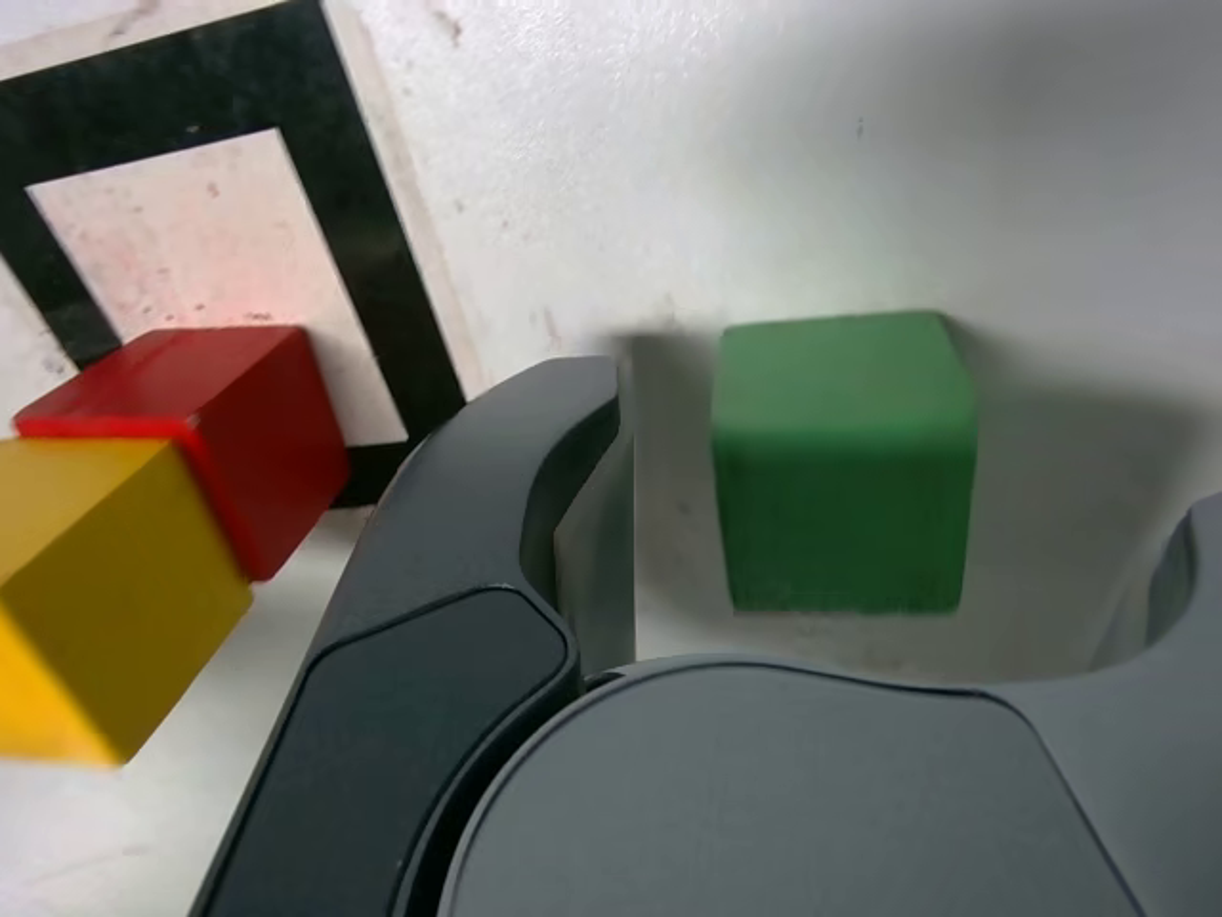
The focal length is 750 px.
Input: If this photo were mirrored by mistake, on which side of the green cube at pixel (842, 415) would the red cube at pixel (235, 396) appear, left or right?
(A) left
(B) right
Output: (B)
Input: Moving from the yellow cube at pixel (125, 591) to the green cube at pixel (842, 415), does the horizontal pixel coordinate increase?
(A) yes
(B) no
Output: (A)
Input: If you slide a card upward over the picture from the bottom, which of the green cube at pixel (842, 415) or the yellow cube at pixel (125, 591) disappears sooner?
(A) the green cube
(B) the yellow cube
Output: (B)
Input: Viewed upside down, would the green cube at pixel (842, 415) look lower in the photo than the yellow cube at pixel (125, 591)?
(A) no
(B) yes
Output: (B)
